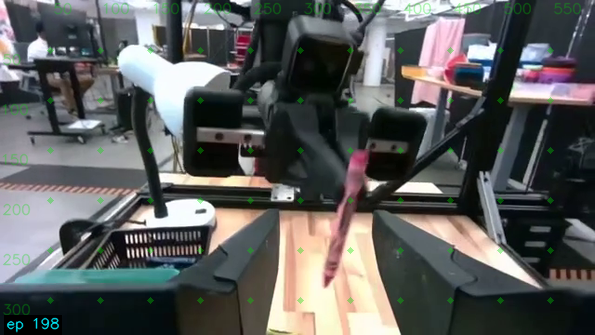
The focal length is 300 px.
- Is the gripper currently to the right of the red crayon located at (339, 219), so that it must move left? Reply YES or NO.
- NO
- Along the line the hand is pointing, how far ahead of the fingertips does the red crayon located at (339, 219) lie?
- That'd be 5.3 centimetres.
